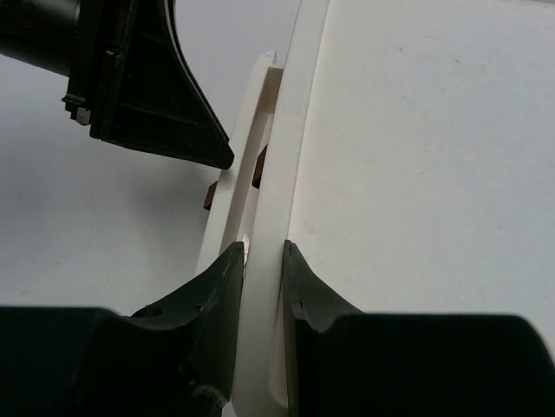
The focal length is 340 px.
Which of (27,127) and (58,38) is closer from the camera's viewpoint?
(58,38)

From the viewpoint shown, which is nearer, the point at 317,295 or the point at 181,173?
the point at 317,295

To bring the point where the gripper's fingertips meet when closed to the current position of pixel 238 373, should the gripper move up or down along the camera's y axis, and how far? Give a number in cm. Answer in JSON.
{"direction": "down", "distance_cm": 4.1}

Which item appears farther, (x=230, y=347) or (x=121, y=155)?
(x=121, y=155)

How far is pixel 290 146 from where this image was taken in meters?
0.160

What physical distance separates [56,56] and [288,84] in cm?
13.2

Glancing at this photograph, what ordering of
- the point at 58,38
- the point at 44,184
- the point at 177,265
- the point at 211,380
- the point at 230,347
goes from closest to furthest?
the point at 211,380 < the point at 230,347 < the point at 58,38 < the point at 177,265 < the point at 44,184

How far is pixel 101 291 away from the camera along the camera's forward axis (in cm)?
37.4

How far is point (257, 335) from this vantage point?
0.419 feet

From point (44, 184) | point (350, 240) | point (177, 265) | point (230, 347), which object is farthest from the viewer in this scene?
point (44, 184)

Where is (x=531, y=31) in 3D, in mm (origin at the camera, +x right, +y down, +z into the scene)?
(159, -114, 211)

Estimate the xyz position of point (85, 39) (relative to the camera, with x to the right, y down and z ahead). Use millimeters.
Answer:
(-102, -92, 178)

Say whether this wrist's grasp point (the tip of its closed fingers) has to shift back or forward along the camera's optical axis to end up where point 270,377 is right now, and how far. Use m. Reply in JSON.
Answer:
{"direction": "back", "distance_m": 0.026}

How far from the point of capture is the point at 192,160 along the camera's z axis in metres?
0.226

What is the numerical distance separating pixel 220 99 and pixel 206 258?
0.293 metres

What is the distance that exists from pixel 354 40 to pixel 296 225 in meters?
0.119

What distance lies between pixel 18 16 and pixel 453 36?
0.805 feet

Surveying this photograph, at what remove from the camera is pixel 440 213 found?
0.553 feet

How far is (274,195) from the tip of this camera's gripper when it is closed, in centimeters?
2.5

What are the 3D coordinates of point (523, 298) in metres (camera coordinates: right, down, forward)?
(0.118, 0.041, 0.161)

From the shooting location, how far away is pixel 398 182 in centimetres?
17.1

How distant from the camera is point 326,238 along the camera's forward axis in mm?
159

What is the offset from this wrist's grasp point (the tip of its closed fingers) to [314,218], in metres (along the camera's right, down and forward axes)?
(0.024, -0.014, 0.011)

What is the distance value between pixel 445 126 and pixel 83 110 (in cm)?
20.1

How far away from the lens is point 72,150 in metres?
0.428

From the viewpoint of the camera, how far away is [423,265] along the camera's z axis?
0.530ft

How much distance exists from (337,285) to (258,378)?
54 millimetres
